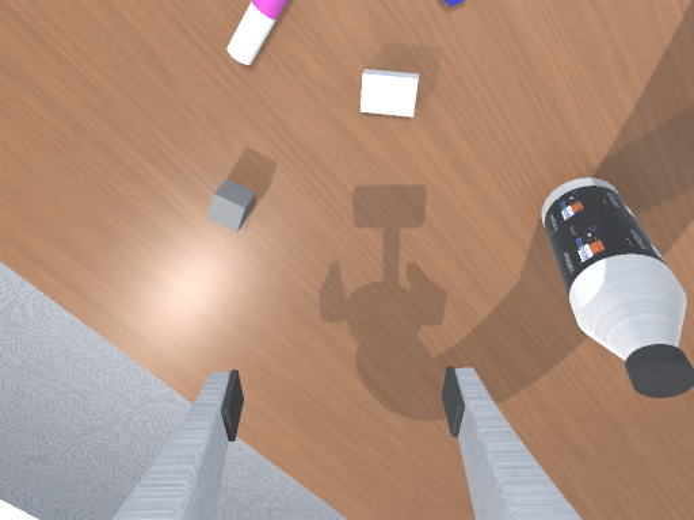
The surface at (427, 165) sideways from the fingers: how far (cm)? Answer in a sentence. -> It comes to 7.8 cm to the right.
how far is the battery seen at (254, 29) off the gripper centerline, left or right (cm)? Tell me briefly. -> 6.3 cm to the left.
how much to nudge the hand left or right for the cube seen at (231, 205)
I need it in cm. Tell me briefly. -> 10.3 cm to the left.
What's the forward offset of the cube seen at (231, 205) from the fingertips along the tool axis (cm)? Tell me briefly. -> Still 27.8 cm.
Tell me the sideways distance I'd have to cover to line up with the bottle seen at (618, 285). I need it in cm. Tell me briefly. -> Close to 16.9 cm to the right.
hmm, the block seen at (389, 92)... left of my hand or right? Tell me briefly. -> Right, as far as I can tell.
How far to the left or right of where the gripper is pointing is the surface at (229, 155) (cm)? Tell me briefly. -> Close to 10.5 cm to the left.
